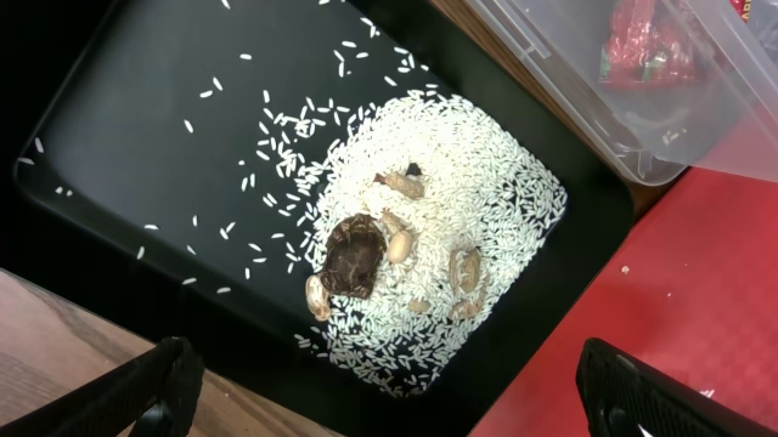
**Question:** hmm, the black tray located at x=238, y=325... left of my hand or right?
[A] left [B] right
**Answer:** A

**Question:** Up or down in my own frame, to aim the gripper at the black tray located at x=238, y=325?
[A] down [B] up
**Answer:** A

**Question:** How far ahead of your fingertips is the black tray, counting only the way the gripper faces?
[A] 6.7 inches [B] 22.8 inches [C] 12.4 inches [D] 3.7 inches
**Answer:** D

